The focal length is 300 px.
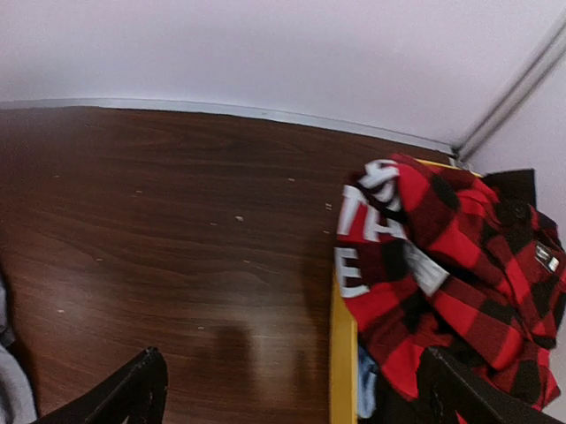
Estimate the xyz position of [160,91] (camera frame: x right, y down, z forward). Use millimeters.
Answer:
(-193, -181, 405)

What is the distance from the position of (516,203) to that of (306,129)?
29.7cm

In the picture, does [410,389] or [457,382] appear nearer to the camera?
[457,382]

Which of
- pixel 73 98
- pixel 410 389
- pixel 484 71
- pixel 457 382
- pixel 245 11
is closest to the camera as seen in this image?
pixel 457 382

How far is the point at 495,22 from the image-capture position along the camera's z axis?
0.849 feet

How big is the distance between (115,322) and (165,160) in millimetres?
215

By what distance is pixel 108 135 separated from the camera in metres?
0.38

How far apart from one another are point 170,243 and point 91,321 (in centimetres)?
13.6

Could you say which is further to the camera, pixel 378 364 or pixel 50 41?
pixel 50 41

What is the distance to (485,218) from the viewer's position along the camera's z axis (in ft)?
0.71

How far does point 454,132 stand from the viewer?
1.471 ft

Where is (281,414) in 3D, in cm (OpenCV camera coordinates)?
(-0.6, 21.7, 26.7)

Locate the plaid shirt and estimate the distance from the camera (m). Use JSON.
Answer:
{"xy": [442, 257], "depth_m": 0.201}

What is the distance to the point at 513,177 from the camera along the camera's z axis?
10.00 inches

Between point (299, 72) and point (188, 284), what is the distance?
0.993ft

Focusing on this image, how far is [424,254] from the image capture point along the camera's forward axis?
207 mm

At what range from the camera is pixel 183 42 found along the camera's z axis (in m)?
0.33

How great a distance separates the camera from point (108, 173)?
35.3cm
